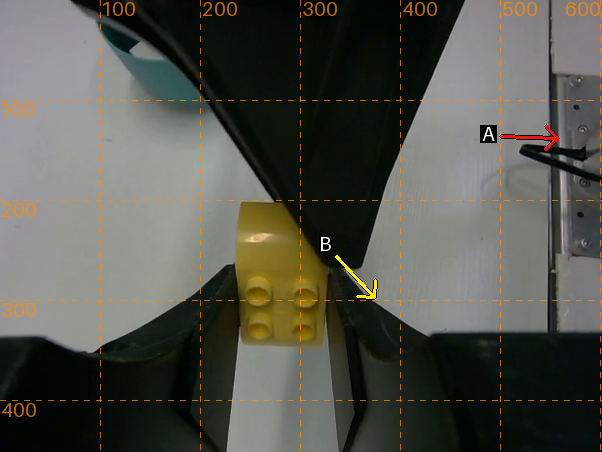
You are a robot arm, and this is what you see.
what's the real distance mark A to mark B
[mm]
About 258 millimeters
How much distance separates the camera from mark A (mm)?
About 397 millimeters
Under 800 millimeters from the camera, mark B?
Yes
